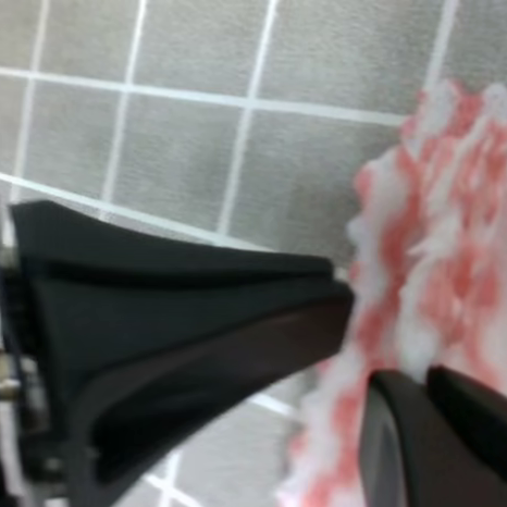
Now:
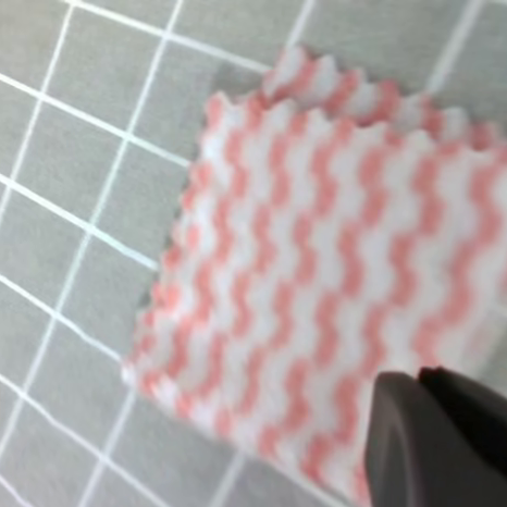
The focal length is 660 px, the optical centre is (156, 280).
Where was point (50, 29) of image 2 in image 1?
[105, 126]
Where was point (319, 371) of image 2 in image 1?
out of view
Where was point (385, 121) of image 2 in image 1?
out of view
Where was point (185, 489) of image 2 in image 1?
out of view
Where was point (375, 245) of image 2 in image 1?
out of view
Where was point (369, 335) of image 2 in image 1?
out of view
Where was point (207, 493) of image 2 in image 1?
out of view
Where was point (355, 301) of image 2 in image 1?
out of view
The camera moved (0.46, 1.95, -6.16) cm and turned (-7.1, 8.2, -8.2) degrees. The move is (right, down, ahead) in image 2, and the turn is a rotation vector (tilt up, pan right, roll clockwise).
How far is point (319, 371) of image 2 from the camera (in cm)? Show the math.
In image 1: out of view, so can't triangulate
Depth by eye ≈ 20.6 cm
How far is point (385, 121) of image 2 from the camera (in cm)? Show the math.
In image 1: out of view, so can't triangulate
Depth by eye ≈ 19.7 cm
